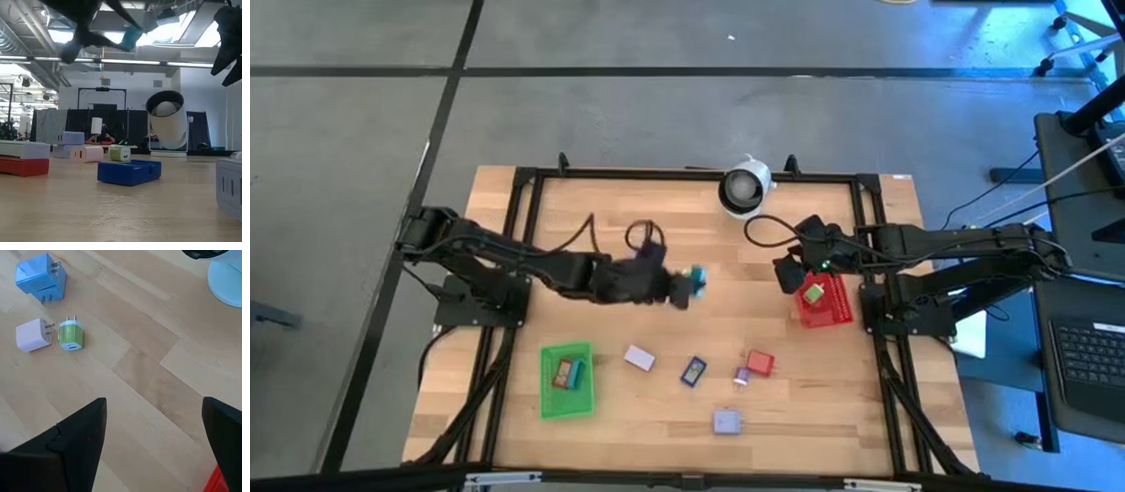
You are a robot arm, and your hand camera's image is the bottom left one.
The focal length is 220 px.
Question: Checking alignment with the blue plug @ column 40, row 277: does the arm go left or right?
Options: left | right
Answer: left

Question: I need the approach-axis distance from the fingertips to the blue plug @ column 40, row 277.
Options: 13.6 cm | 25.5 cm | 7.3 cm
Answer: 25.5 cm

